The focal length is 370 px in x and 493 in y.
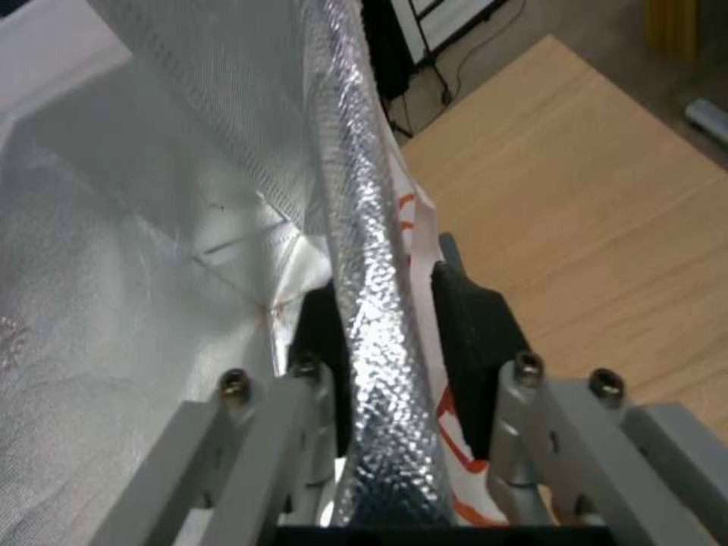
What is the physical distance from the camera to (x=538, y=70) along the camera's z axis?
0.56 meters

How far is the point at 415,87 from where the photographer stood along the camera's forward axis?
2.55 metres

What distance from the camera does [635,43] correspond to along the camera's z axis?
1589mm

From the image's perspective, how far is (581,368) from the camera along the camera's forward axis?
0.31 m

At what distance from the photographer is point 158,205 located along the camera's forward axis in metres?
0.23

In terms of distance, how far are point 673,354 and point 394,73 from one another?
2.56 m

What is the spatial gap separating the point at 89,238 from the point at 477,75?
232.2 cm

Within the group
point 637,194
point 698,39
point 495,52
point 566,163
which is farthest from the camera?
point 495,52

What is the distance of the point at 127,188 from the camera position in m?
0.22

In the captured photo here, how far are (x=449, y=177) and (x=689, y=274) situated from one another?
1.014 feet

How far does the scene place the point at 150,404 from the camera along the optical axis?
22.8cm

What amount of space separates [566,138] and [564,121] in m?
0.03

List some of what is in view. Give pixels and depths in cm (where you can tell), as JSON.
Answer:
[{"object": "foil wall", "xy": [365, 227]}, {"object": "wooden tabletop", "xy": [591, 189], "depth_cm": 39.1}]

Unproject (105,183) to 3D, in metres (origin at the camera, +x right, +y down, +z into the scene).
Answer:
(-0.152, -0.041, 0.212)

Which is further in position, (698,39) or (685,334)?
(698,39)

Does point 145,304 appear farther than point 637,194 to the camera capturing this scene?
No

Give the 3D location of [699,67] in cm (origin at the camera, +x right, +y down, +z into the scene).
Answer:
(122.6, -57.7, 134.0)

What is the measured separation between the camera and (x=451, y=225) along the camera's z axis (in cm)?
49.1
